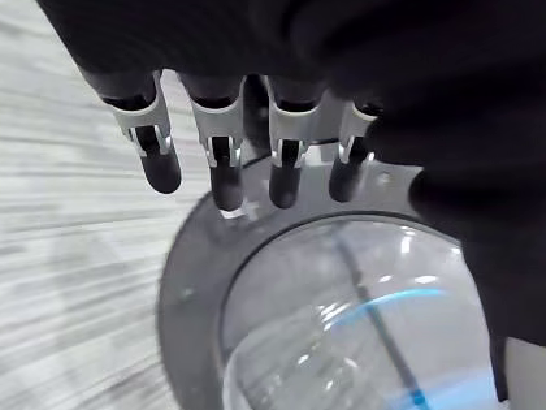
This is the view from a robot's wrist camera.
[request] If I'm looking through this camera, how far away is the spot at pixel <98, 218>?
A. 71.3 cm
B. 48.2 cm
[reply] A. 71.3 cm
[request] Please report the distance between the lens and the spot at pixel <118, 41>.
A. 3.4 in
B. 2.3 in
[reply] A. 3.4 in
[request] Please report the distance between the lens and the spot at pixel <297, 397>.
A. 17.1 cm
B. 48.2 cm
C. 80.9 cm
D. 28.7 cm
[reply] D. 28.7 cm
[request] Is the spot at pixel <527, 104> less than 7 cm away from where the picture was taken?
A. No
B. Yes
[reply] B. Yes
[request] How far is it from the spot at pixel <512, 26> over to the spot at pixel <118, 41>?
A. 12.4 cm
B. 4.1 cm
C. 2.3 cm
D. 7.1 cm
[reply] D. 7.1 cm
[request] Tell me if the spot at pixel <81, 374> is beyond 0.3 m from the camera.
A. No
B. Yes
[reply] B. Yes
